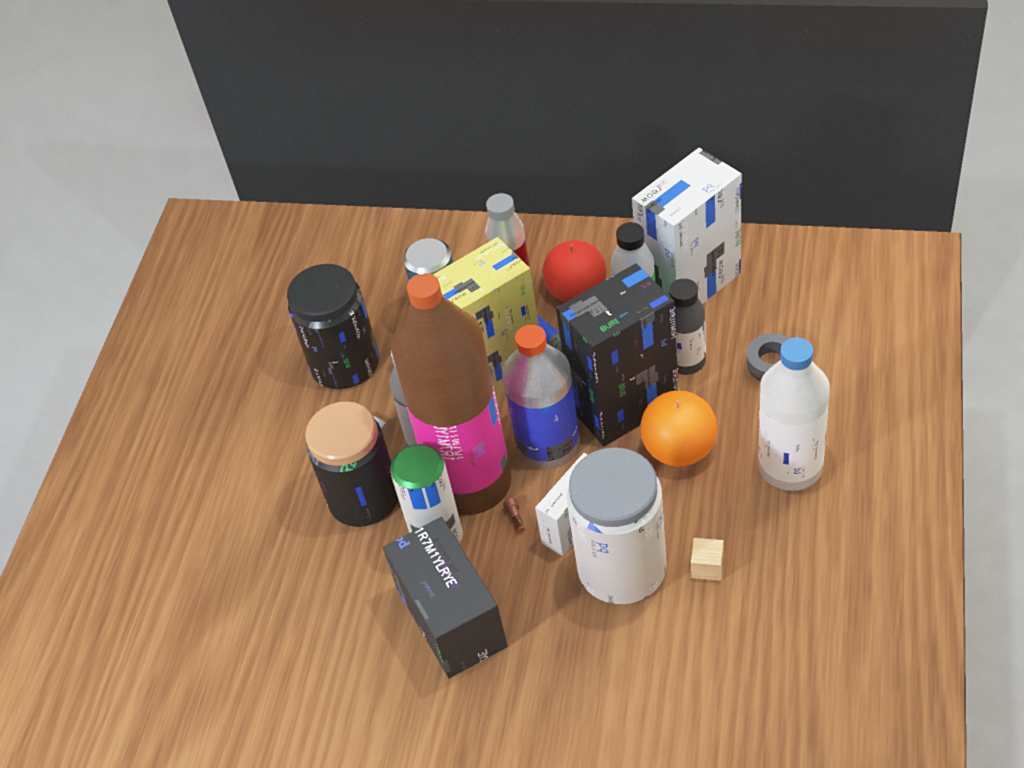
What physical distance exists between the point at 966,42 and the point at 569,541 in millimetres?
769

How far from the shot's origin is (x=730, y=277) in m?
1.70

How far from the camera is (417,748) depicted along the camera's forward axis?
1391 millimetres

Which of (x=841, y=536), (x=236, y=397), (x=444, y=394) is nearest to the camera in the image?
(x=444, y=394)

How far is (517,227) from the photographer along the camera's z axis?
5.421 feet

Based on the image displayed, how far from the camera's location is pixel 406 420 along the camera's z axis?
1552mm

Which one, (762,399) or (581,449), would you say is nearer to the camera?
(762,399)

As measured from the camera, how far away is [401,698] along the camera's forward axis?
1425 millimetres

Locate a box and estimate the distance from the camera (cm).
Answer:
[693,223], 157.9 cm

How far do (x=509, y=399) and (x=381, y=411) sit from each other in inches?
8.03

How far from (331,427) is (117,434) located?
32.9cm

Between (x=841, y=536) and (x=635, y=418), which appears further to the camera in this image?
(x=635, y=418)

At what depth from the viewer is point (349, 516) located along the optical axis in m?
1.53

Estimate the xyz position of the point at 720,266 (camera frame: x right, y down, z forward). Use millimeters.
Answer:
(237, -133, 1672)

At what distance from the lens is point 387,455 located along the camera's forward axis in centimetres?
151.3

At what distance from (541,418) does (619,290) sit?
0.500 ft

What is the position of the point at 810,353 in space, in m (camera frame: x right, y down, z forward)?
(0.282, -0.029, 1.390)

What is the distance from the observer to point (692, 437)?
59.21 inches
